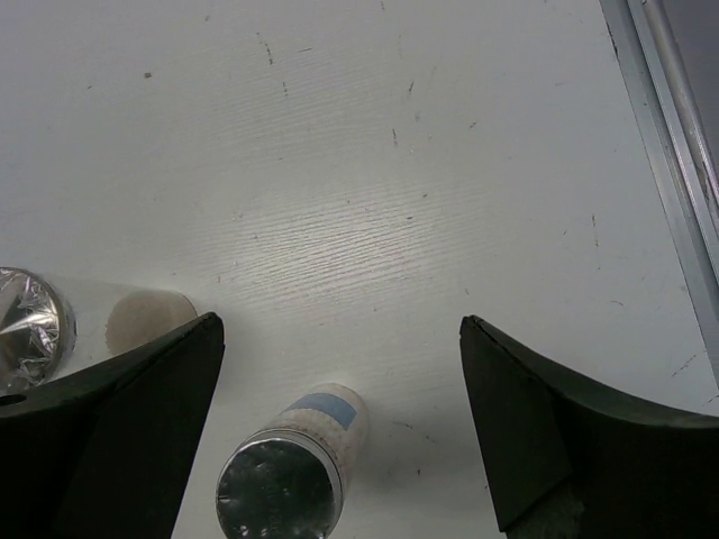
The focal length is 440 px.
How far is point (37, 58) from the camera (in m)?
0.401
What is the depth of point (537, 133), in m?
0.349
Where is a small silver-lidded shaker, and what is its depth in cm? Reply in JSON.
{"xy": [283, 485], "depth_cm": 19.6}
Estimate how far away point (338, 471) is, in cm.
20.6
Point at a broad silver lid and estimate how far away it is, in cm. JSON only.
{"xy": [36, 320], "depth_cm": 21.3}
